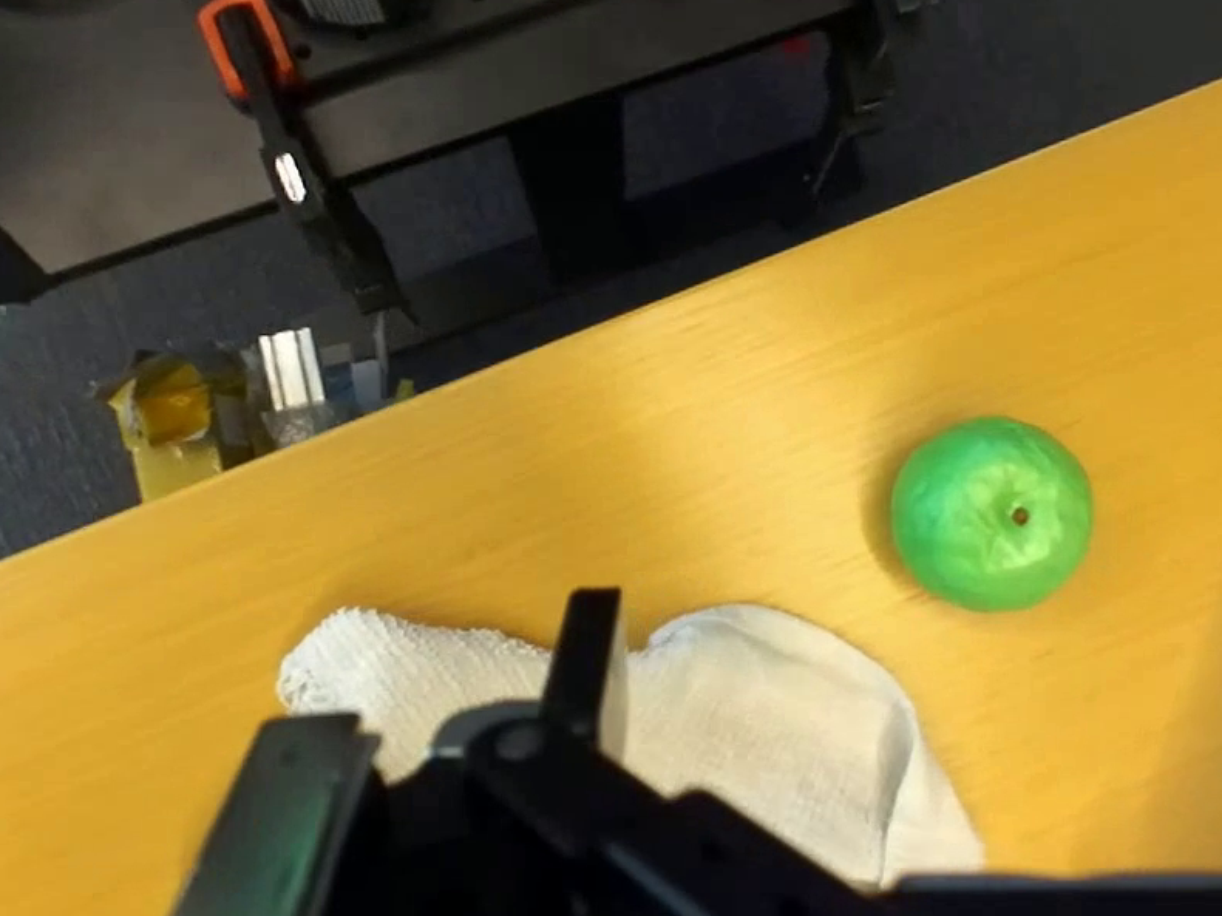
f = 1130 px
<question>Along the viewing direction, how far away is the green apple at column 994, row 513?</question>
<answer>The green apple at column 994, row 513 sits about 17.0 in away.</answer>
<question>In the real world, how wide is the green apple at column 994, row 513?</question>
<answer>The green apple at column 994, row 513: about 3.1 in.</answer>
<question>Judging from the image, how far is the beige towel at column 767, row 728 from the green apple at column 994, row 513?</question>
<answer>Around 5.1 in.</answer>
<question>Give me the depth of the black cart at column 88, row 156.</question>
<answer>That's 18.5 in.</answer>
